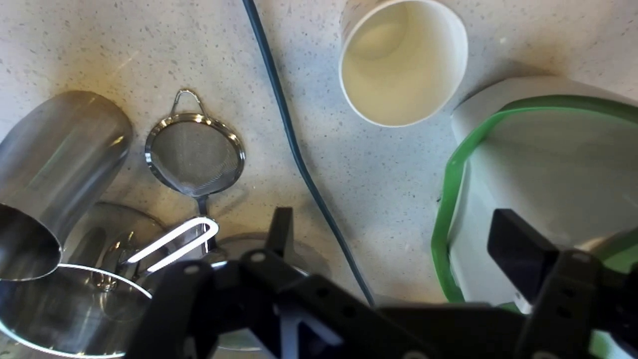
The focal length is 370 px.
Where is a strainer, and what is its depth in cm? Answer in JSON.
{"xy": [193, 150], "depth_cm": 37.7}
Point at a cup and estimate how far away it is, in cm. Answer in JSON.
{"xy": [404, 35], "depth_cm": 32.8}
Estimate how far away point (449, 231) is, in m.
0.376
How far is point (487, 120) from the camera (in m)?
0.288
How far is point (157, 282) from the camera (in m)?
0.400
